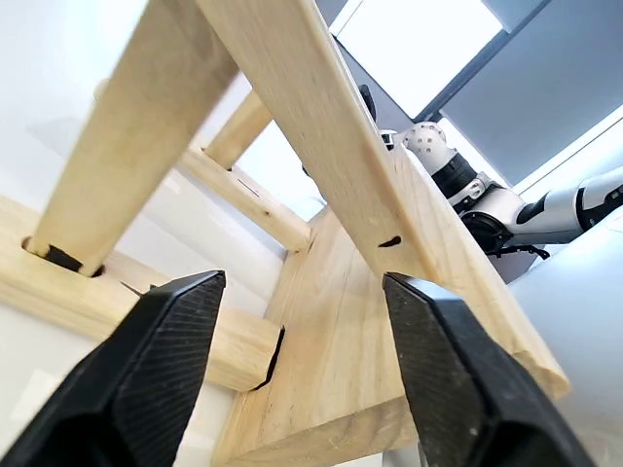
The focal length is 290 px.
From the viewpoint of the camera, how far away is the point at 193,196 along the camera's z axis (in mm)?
274

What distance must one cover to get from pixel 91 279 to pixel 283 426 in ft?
0.411

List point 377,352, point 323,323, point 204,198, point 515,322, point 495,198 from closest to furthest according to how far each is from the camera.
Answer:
point 515,322, point 377,352, point 323,323, point 204,198, point 495,198

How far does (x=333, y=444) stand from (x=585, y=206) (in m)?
0.357

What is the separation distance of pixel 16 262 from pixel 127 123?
0.298ft

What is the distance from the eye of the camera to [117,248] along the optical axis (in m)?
0.183

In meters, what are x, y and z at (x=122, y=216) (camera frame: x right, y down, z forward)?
(-0.091, -0.018, 0.143)

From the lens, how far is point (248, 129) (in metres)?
0.287

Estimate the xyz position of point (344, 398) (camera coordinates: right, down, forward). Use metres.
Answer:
(0.014, 0.060, 0.123)

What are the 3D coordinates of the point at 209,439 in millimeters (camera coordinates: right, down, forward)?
(-53, 97, 156)

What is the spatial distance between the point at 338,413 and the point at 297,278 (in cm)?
14.7

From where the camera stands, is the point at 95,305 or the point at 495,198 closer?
the point at 95,305

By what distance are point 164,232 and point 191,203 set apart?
0.176 feet

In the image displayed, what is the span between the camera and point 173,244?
0.715 feet

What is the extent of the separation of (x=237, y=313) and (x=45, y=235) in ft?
0.349

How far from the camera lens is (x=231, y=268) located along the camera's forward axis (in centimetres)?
24.9

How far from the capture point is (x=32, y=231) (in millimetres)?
153

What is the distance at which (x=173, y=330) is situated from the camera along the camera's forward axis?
69mm

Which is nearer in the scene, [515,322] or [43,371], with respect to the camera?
[515,322]

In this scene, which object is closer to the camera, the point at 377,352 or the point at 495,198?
the point at 377,352

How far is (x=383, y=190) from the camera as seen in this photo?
124 millimetres

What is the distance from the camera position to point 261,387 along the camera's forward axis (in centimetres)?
17.7

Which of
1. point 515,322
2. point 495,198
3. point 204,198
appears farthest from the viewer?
point 495,198
